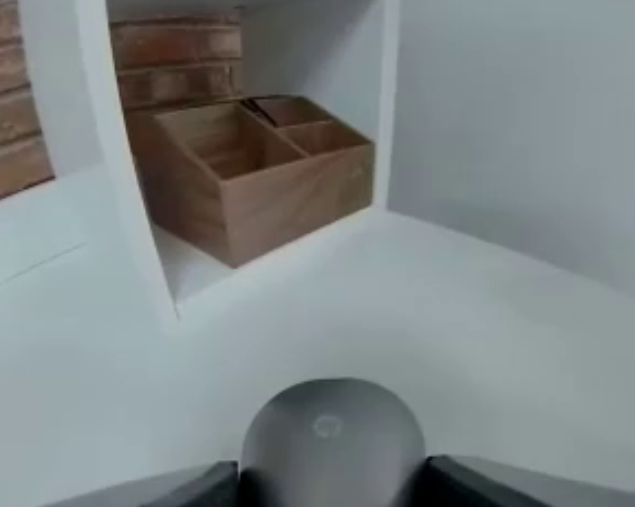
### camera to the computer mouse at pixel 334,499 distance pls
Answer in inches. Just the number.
3.2

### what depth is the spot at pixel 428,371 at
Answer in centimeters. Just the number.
18.7

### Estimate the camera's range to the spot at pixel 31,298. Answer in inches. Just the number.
10.2

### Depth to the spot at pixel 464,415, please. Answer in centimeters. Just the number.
15.8

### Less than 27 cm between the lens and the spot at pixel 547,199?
nope

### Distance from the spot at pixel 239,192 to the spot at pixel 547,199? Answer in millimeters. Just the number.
559

